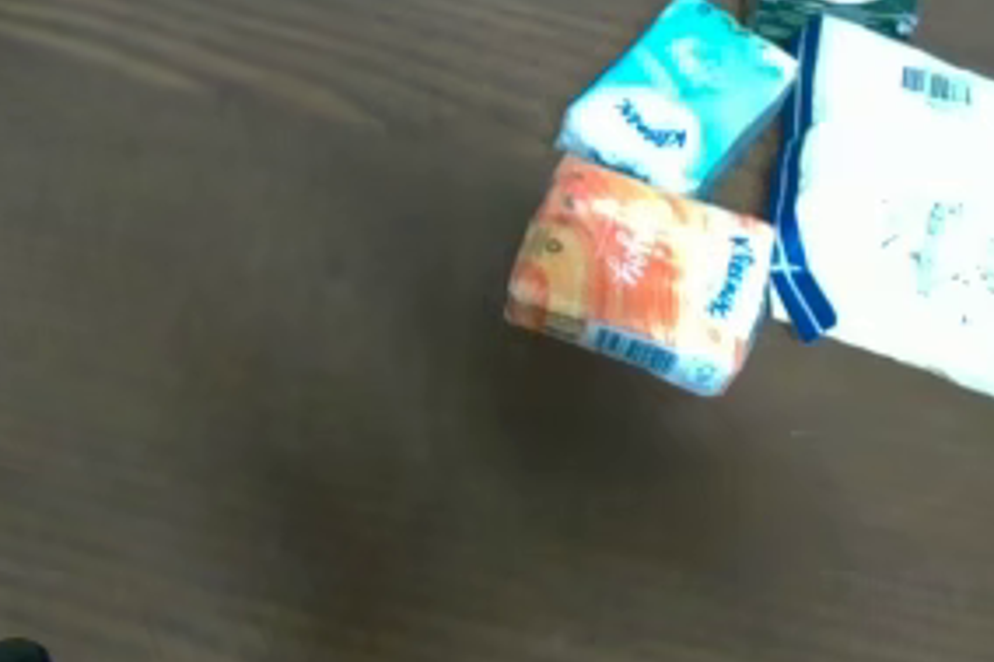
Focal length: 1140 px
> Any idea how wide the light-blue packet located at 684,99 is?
5.0 centimeters
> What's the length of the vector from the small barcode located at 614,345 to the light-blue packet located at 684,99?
8.6 centimeters
